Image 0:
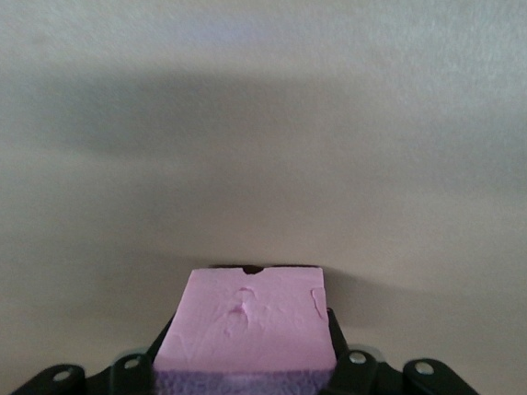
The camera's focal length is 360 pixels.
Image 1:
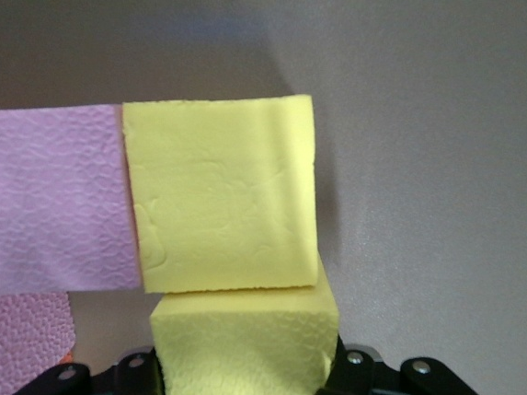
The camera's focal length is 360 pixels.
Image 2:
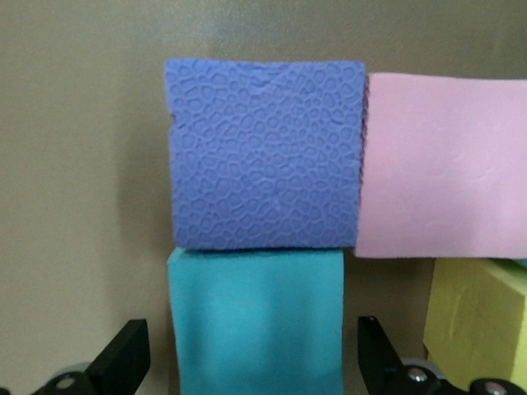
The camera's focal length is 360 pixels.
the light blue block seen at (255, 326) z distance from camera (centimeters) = 12.5
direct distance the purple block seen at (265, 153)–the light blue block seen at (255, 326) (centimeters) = 6.1
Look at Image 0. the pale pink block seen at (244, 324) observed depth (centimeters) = 12.9
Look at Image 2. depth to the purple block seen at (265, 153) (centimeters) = 10.9
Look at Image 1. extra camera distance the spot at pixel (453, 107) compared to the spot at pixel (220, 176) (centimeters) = 5.4
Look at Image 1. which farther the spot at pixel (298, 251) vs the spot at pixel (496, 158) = spot at pixel (496, 158)
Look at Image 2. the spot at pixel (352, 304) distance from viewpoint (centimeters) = 18.7
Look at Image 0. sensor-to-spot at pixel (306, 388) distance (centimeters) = 11.0
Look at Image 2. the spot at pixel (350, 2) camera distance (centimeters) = 15.8
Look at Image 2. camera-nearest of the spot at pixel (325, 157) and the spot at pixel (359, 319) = spot at pixel (325, 157)
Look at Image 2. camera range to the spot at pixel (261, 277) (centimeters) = 12.1
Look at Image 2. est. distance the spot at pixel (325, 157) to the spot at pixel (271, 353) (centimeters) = 7.2
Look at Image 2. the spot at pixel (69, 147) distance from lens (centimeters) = 17.0
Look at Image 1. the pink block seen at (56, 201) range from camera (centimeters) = 11.2
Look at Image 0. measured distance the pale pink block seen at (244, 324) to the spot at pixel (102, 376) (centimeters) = 4.8
